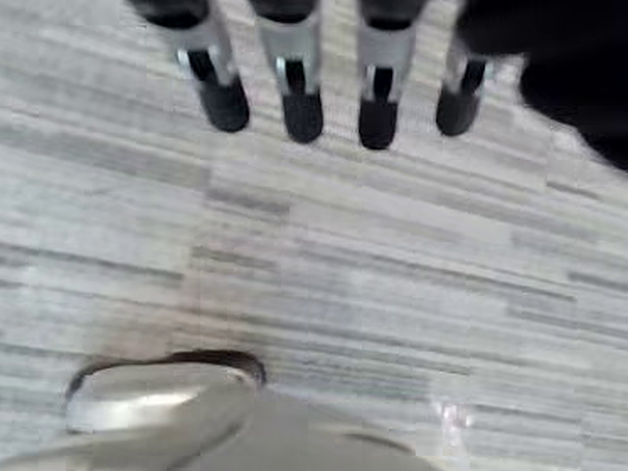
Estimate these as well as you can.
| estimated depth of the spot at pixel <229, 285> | 0.598 m |
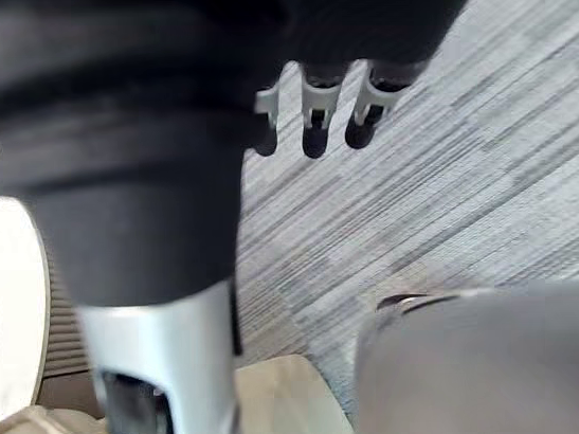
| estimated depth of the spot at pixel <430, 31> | 0.078 m |
